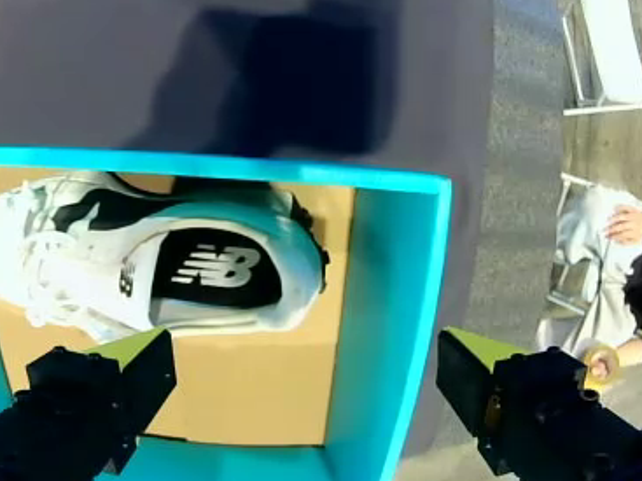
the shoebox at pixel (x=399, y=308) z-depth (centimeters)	21.7
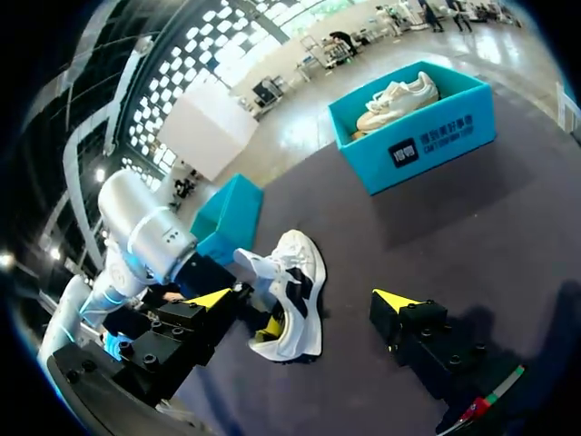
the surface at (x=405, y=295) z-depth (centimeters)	25.8
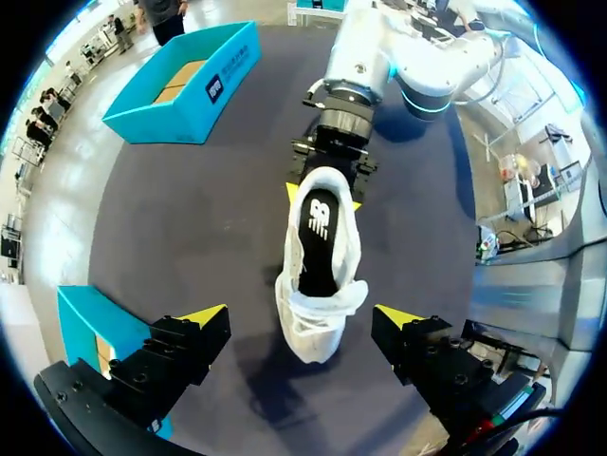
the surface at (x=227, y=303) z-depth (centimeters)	31.6
